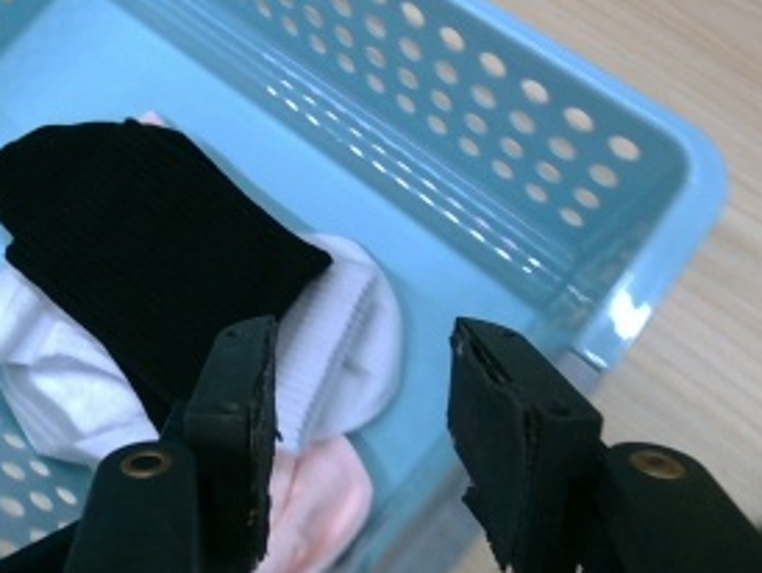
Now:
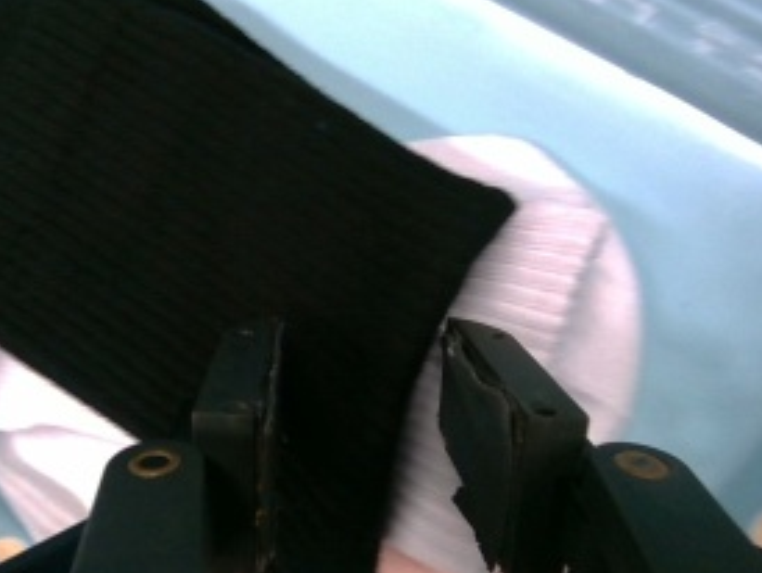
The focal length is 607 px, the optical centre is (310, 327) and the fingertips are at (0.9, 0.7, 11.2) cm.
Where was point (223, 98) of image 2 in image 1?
[195, 191]
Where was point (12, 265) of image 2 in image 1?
[70, 257]
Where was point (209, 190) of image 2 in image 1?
[181, 235]
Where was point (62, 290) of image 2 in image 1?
[92, 278]
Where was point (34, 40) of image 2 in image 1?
[106, 150]
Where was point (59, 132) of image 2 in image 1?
[111, 196]
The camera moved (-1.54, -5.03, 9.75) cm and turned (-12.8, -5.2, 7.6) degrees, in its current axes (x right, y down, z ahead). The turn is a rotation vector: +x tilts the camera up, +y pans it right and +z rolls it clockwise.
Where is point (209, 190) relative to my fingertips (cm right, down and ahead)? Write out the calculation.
Match in image 1: (181, 235)
Lens distortion: small
Without the rotation = (181, 235) rotated by (12.8, 5.2, -7.6) degrees = (211, 108)
Disparity in y = 108 - 190 = -82 px
Pixels from centre = 108 - 327 = -219 px
Depth = (focal length * move down - pixels from centre * move ahead) / disparity = (607 * (-5.03) - (-219) * 9.75) / (-82) = (-3053.21 - (-2135.25)) / (-82) = -917.96 / (-82) = 11.2 cm
Right of the camera = (x - centre x) * depth / focal length = (209 - 310) * 11.2 / 607 = -1.9 cm
Down from the camera = (y - centre y) * depth / focal length = (190 - 327) * 11.2 / 607 = -2.5 cm
Offset = (right, down, depth) - fingertips = (-1.9, -2.5, 11.2) - (0.9, 0.7, 11.2) = (-2.8, -3.2, 0.0) cm
Would the fingertips close on that exact spot? no
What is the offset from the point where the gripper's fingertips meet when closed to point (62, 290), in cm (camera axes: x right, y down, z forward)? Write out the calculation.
Match in image 1: (92, 278)
Lens distortion: small
Without the rotation = (92, 278) rotated by (12.8, 5.2, -7.6) degrees = (132, 167)
Disparity in y = 167 - 290 = -123 px
Pixels from centre = 167 - 327 = -160 px
Depth = (focal length * move down - pixels from centre * move ahead) / disparity = (607 * (-5.03) - (-160) * 9.75) / (-123) = (-3053.21 - (-1560)) / (-123) = -1493.21 / (-123) = 12.1 cm
Right of the camera = (x - centre x) * depth / focal length = (62 - 310) * 12.1 / 607 = -4.9 cm
Down from the camera = (y - centre y) * depth / focal length = (290 - 327) * 12.1 / 607 = -0.7 cm
Offset = (right, down, depth) - fingertips = (-4.9, -0.7, 12.1) - (0.9, 0.7, 11.2) = (-5.8, -1.4, 0.9) cm
Would the fingertips close on that exact spot? no
